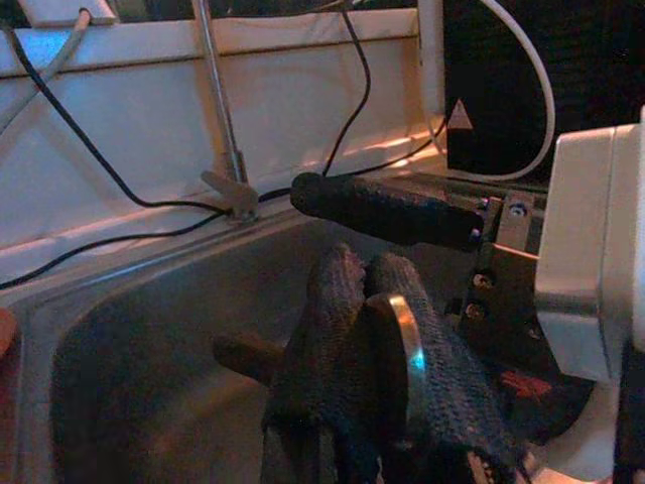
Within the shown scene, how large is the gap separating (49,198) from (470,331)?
45.4 centimetres

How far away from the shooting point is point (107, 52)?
1.326ft

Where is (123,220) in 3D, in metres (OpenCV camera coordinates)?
(-0.233, -0.026, 0.467)

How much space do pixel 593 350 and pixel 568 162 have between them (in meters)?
0.041

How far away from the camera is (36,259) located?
42.7 cm

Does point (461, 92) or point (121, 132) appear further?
point (461, 92)

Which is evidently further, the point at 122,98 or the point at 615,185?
the point at 122,98

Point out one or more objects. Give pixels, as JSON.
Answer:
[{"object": "brown handle", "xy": [243, 353]}]

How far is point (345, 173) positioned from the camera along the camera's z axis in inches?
24.81

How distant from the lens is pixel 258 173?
56.4 cm

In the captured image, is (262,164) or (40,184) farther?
(262,164)

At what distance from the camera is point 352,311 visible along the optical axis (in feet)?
0.235

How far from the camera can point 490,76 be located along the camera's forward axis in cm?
49.3

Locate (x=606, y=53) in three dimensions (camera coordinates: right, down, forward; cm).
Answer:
(27.5, -18.4, 39.1)

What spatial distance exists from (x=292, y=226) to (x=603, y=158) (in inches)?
16.62

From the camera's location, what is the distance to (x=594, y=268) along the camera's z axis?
3.04 inches

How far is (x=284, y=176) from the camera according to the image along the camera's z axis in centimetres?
58.2

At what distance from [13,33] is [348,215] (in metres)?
0.374
